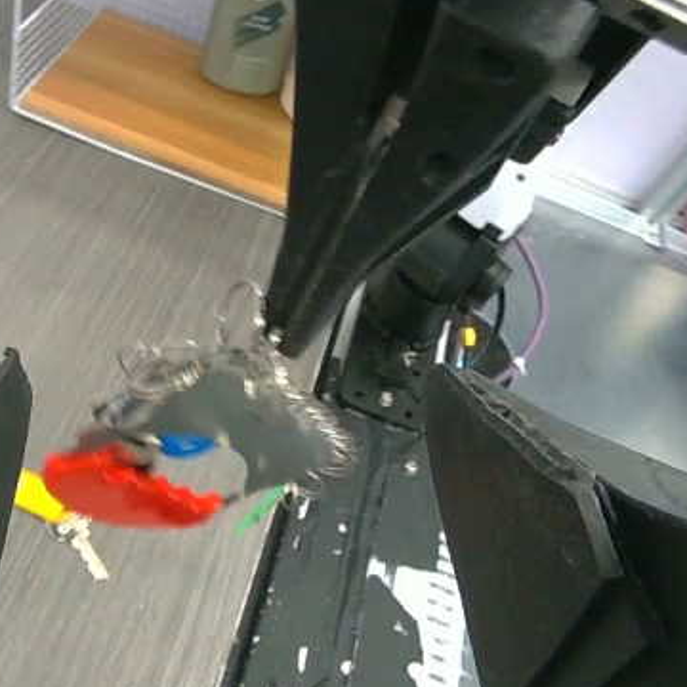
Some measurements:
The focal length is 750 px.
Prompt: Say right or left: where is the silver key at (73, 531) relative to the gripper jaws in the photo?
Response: left

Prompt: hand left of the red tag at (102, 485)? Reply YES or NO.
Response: NO

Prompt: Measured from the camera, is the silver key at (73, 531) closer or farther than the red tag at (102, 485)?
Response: farther

